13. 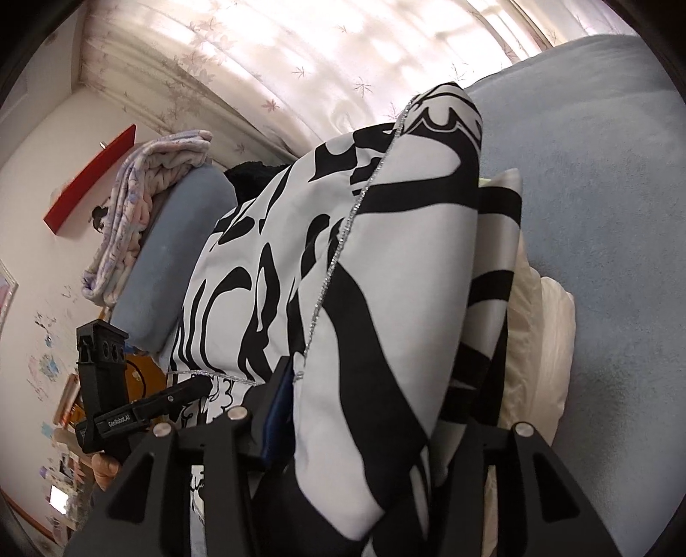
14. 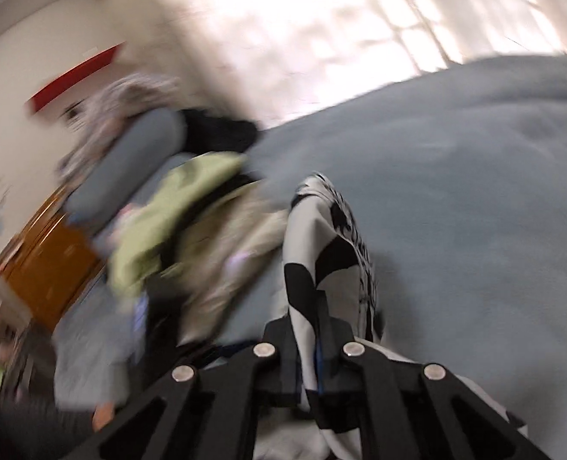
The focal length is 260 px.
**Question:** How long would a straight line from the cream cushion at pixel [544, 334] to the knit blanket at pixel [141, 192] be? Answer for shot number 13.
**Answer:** Estimated: 33.7 inches.

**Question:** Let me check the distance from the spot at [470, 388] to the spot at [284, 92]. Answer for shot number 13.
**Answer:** Roughly 41.6 inches.

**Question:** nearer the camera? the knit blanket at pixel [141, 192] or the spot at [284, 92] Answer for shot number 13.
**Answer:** The knit blanket at pixel [141, 192], it seems.

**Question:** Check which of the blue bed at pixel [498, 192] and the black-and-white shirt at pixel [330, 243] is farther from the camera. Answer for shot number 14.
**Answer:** That would be the blue bed.

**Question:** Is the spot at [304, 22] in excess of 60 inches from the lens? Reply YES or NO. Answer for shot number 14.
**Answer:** NO

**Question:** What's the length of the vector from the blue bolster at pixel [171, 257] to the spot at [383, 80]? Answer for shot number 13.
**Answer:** Estimated: 32.1 inches.

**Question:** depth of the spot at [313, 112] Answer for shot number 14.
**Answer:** Estimated at 40.5 inches.

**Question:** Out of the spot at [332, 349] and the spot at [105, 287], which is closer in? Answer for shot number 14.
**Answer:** Going with the spot at [332, 349].

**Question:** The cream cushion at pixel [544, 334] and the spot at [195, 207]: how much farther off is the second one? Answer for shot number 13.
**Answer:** Close to 20.0 inches.

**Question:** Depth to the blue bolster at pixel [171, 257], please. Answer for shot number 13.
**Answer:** Its depth is about 22.3 inches.

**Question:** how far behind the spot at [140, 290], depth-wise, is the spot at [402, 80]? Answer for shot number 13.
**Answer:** About 3.7 inches further away.

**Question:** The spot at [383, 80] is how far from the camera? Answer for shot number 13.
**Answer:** Depth: 24.6 inches.

